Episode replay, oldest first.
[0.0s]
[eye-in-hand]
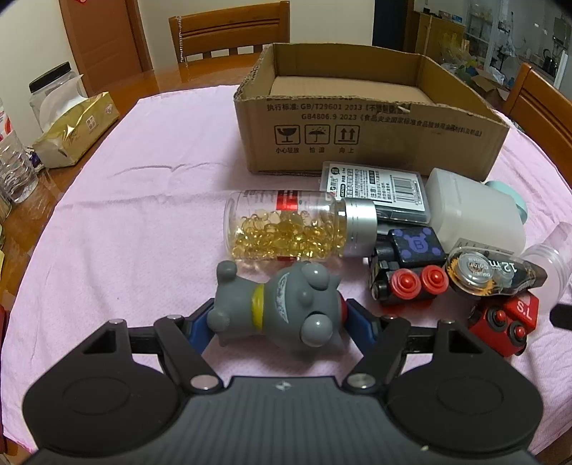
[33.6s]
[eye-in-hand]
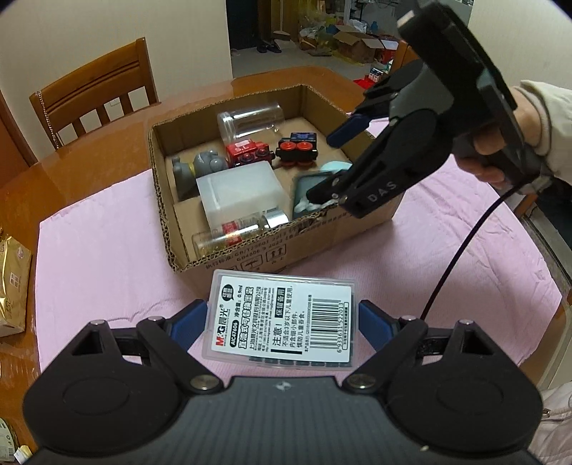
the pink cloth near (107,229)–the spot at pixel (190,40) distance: 188.2 centimetres.
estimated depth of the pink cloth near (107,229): 30.6 centimetres.
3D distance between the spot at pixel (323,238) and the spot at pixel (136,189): 27.8 centimetres.
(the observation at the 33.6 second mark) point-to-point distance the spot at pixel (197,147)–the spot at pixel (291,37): 362.7 centimetres.
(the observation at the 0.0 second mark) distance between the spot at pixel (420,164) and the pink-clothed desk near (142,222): 25.4 centimetres.
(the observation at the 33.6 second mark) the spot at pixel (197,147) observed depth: 37.3 centimetres.
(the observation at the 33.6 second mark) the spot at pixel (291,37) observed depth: 286.0 centimetres.
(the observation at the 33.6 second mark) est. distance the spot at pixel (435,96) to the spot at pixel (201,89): 55.8 centimetres.
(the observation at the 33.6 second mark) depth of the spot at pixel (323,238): 26.1 centimetres.
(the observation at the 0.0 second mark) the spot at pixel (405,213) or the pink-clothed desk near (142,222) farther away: The pink-clothed desk near (142,222).
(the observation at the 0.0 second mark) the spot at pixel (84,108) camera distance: 28.7 centimetres.
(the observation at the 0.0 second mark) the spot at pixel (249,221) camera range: 15.8 centimetres.
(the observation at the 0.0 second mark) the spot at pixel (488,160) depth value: 19.4 centimetres.
